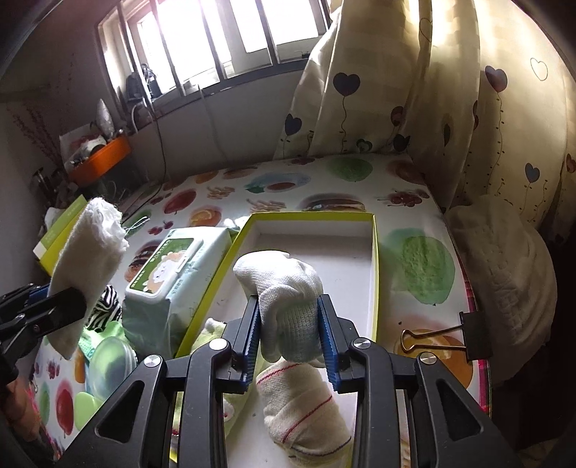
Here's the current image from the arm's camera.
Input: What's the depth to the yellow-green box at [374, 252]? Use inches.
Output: 7.9
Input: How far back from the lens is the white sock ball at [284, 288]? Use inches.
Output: 4.0
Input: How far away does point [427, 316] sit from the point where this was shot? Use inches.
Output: 6.5
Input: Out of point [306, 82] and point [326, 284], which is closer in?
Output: point [326, 284]
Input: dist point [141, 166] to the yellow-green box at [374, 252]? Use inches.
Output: 30.6
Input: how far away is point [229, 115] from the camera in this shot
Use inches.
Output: 18.8
